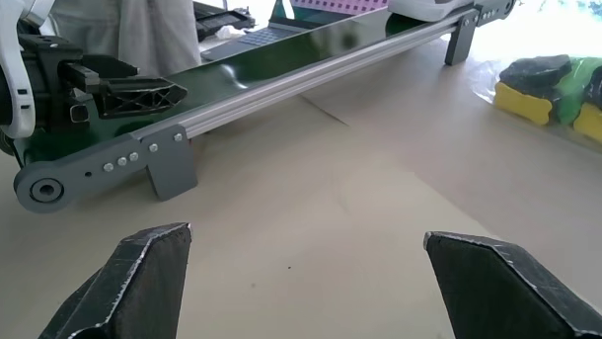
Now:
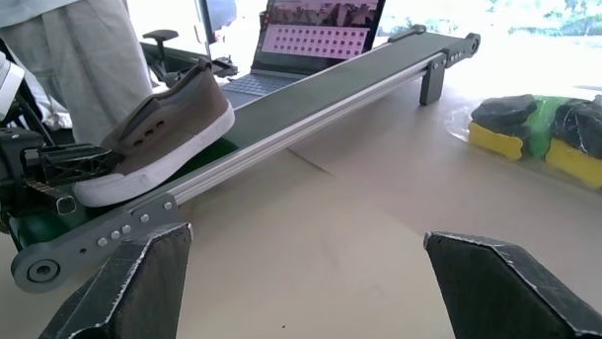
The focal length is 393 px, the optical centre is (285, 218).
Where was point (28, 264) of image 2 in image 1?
[31, 181]
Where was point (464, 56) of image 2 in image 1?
[497, 16]
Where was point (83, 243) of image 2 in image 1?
[89, 166]
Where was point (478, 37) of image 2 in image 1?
out of view
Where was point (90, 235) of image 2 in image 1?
[96, 158]
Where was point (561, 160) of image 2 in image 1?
[590, 127]
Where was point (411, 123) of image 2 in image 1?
[433, 81]
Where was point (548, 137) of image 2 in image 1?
[580, 101]
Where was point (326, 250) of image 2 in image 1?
[337, 198]
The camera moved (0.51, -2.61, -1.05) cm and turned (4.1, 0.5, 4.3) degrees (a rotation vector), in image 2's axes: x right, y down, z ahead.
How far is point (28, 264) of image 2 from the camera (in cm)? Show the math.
Match in image 1: (31, 181)
Lens distortion: small
Without the rotation = (31, 181) rotated by (-4.1, -0.5, -4.3) degrees = (26, 228)
Shift in y = 228 - 264 = -36 px
Pixels from centre = 228 - 218 = 10 px
Depth = (focal length · move down - pixels from centre · move ahead) / shift = (393 · (-2.61) - 10 · (-1.05)) / (-36) = (-1025.73 - (-10.5)) / (-36) = -1015.23 / (-36) = 28.2 cm
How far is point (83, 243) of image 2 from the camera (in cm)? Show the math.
Match in image 1: (89, 166)
Lens distortion: small
Without the rotation = (89, 166) rotated by (-4.1, -0.5, -4.3) degrees = (84, 209)
Shift in y = 209 - 243 = -34 px
Pixels from centre = 209 - 218 = -9 px
Depth = (focal length · move down - pixels from centre · move ahead) / shift = (393 · (-2.61) - (-9) · (-1.05)) / (-34) = (-1025.73 - 9.45) / (-34) = -1035.18 / (-34) = 30.4 cm
